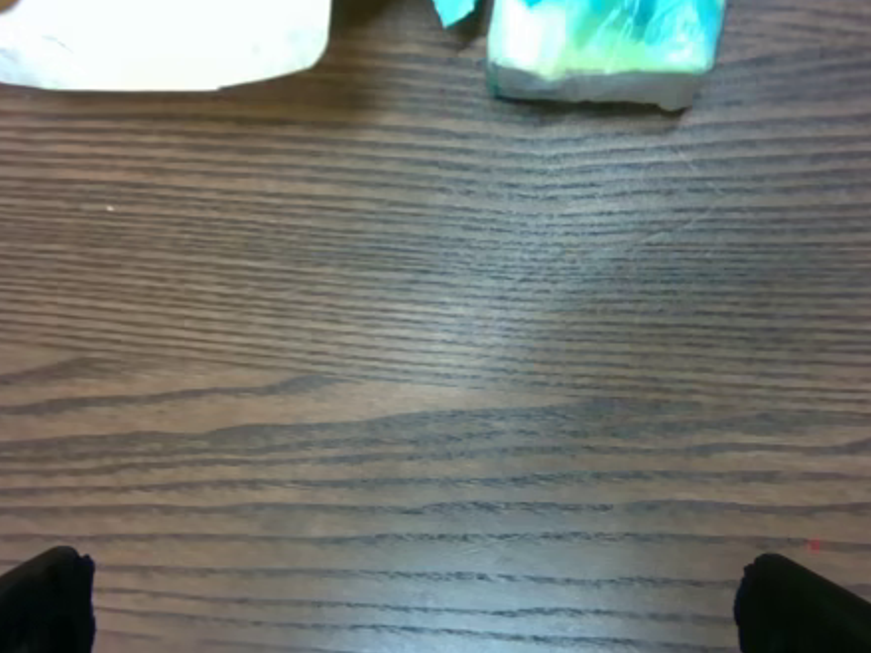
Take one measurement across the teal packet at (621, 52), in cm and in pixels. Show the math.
Actual size ≈ 4.9 cm
Edge pixels: (487, 52), (715, 52)
Apparent size = 715 - 487 = 228 px
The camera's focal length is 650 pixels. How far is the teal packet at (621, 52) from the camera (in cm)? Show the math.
Depth = focal length × actual size / apparent size = 650 × 4.9 / 228 = 14.0 cm
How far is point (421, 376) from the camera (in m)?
0.18
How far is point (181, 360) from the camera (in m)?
0.19
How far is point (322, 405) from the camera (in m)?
0.19
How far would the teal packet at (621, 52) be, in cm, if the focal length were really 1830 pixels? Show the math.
Depth = focal length × actual size / apparent size = 1830 × 4.9 / 228 = 39.3 cm
